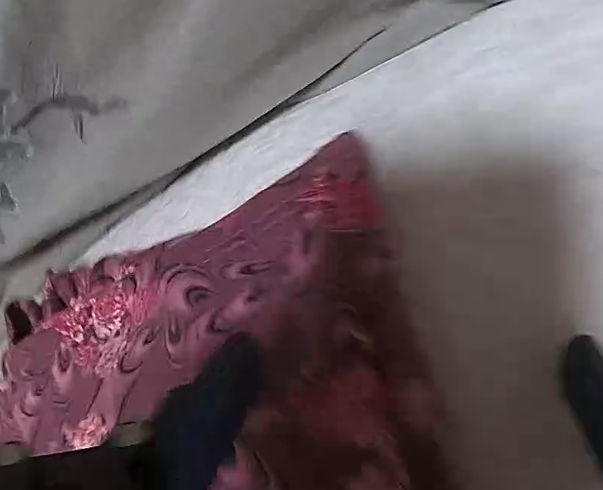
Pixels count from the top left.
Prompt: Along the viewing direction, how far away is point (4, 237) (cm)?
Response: 24.3cm, roughly.

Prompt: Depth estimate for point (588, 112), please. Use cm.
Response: About 12.4cm from the camera.

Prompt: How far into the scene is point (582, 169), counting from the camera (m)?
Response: 0.120m from the camera.

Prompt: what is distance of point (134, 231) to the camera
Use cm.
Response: Roughly 25.3cm.

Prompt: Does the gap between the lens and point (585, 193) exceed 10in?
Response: no

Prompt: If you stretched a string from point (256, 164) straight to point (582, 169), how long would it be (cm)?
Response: They're about 13.8cm apart.

